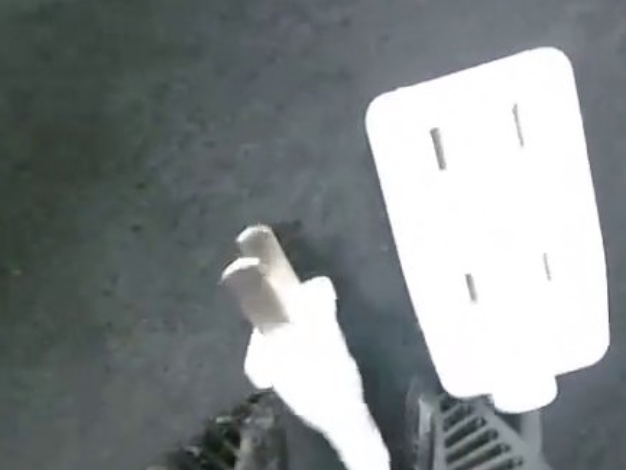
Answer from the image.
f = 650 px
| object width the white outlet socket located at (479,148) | 32 millimetres |
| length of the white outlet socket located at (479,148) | 59 millimetres |
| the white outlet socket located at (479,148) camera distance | 104 millimetres |
